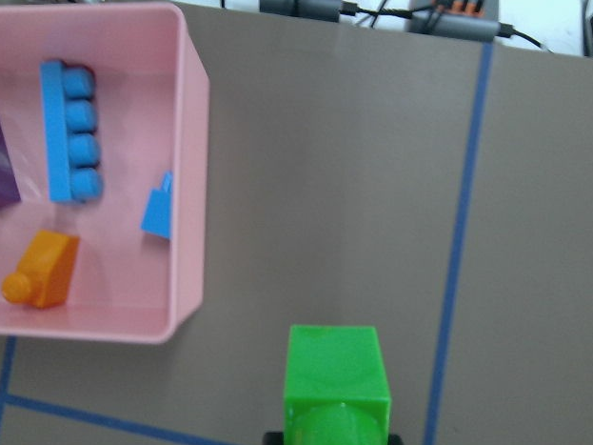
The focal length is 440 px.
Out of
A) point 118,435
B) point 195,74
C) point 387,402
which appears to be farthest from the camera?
point 118,435

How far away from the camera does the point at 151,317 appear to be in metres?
0.356

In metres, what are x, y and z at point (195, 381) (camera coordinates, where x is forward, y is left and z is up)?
(0.376, 0.086, -0.135)

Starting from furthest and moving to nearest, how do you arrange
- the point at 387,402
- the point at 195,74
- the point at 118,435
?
the point at 118,435 > the point at 195,74 > the point at 387,402

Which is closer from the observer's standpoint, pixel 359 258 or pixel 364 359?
pixel 364 359

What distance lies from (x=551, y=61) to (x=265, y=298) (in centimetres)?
33.1

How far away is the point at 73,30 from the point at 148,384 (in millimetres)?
293

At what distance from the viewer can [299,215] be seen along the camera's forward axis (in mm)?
386

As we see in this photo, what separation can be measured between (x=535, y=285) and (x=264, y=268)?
226 mm

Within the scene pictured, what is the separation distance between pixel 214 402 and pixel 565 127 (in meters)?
0.383

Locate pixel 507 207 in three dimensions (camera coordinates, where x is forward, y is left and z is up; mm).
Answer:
(373, -179, 13)

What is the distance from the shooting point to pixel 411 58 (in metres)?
0.401

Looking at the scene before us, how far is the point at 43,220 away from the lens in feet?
1.325

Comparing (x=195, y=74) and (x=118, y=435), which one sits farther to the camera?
(x=118, y=435)

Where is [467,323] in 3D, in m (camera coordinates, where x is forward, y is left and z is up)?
(0.364, -0.141, -0.083)

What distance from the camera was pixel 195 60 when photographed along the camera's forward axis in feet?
1.145

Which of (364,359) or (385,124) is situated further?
(385,124)

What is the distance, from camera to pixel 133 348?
0.383 metres

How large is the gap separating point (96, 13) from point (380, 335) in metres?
0.329

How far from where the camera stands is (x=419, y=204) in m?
0.379

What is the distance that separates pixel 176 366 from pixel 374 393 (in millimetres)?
290

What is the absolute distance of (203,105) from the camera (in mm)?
380

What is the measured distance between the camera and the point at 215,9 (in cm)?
41.7
